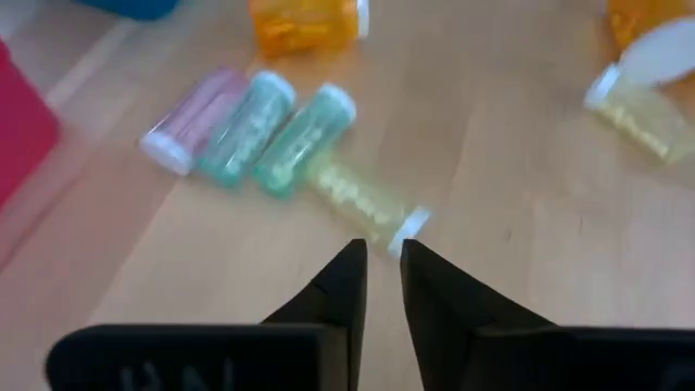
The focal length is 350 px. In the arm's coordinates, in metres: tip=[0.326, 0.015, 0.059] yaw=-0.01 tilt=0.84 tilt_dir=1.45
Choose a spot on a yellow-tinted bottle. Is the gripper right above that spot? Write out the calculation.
Yellow-tinted bottle: pixel (364, 201)
Where the gripper would land: (354, 305)
Gap right in the picture: about 0.004 m
Gap up in the picture: about 0.055 m
Picture right, in the arm's axes = (cos(yaw), sin(yaw)) = (cos(-0.01), sin(-0.01)) = (1.000, -0.010)
Picture up, in the arm's axes = (-sin(yaw), cos(yaw)) = (0.010, 1.000)
Move = gap right * picture right + gap up * picture up = 0.004 * (1.000, -0.010) + 0.055 * (0.010, 1.000) = (0.005, 0.055) m
Goal = tip + move = (0.326, 0.015) + (0.005, 0.055) = (0.331, 0.070) m
Length of the move = sqrt(0.005^2 + 0.055^2) = 0.055 m
Lined up (within 0.02 m)? 0.055 >= 0.02, so no
